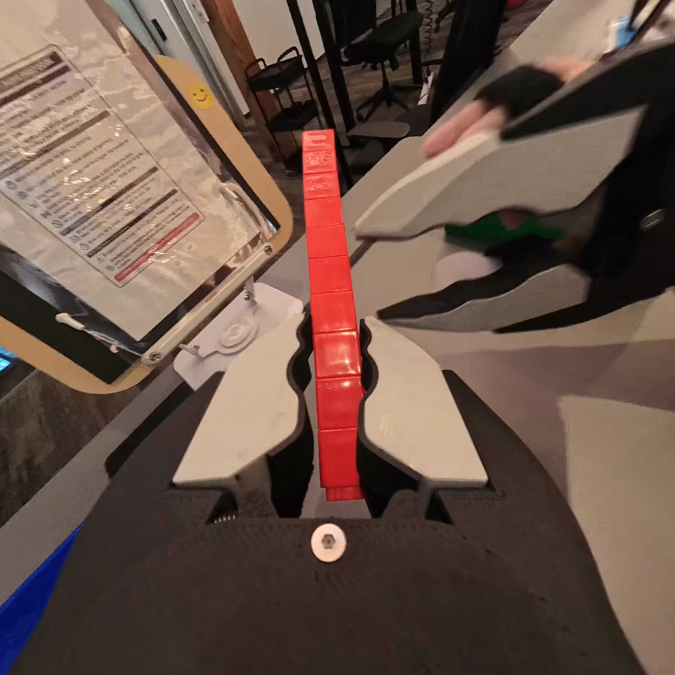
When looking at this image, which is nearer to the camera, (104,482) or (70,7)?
(70,7)

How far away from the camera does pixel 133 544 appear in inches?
2.05

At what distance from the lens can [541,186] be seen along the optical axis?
0.332 ft

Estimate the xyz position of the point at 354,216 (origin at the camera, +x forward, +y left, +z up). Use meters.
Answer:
(0.627, -0.037, 0.259)

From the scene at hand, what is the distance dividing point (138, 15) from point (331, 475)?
4.505m

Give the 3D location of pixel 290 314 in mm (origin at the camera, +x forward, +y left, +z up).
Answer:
(509, 82, 40)

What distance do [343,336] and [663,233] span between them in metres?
0.126

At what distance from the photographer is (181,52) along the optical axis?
301.1 centimetres

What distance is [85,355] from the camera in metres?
0.314

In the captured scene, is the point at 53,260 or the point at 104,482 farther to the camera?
the point at 104,482

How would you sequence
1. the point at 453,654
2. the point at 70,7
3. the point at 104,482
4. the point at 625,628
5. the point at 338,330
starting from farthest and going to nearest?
the point at 104,482 → the point at 70,7 → the point at 625,628 → the point at 338,330 → the point at 453,654

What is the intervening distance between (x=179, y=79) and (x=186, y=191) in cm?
11.6

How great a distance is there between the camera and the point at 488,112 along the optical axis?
11.3 centimetres

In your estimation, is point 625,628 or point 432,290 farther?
point 432,290

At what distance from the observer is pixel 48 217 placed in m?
0.282

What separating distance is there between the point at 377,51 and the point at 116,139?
2.691 m

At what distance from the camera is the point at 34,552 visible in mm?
400

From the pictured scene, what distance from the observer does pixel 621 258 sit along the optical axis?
4.69 inches

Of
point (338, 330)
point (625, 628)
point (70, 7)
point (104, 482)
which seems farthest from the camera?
point (104, 482)

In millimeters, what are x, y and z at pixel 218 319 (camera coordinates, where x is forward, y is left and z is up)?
(561, 227, 34)

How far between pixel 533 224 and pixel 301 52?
570.8 centimetres

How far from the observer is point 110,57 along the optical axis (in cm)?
28.5

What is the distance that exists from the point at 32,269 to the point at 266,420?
1.158 feet
